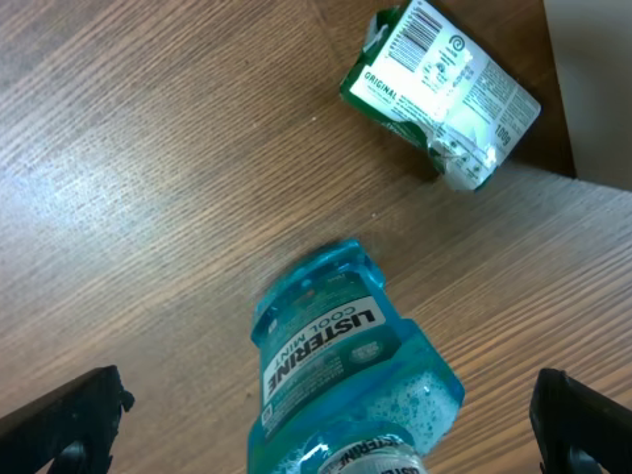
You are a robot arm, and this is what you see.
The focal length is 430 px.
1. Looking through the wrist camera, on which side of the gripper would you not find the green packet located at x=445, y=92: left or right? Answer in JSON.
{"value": "left"}
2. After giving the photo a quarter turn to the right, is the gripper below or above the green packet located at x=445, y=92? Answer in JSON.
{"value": "above"}
